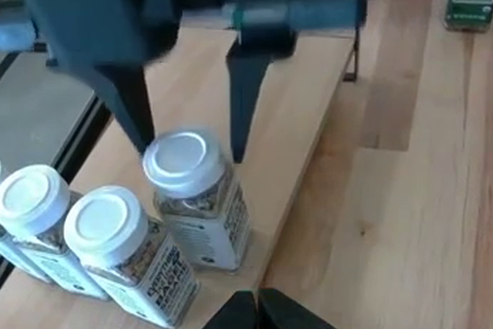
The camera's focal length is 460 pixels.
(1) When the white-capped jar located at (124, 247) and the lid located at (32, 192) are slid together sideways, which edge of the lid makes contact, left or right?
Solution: right
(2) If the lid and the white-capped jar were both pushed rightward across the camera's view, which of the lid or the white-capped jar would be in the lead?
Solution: the white-capped jar
